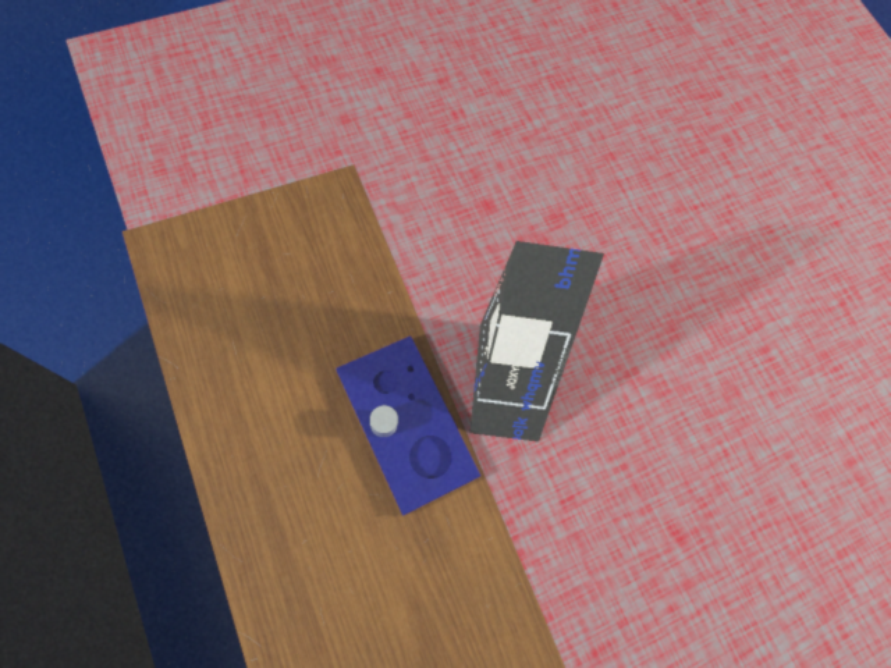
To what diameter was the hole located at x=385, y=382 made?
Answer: 0.019 m
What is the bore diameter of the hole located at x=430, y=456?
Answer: 0.034 m
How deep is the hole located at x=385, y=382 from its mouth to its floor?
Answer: 0.003 m
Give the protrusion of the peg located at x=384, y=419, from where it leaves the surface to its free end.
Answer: 0.019 m
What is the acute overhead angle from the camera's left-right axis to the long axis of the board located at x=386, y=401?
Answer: 64°
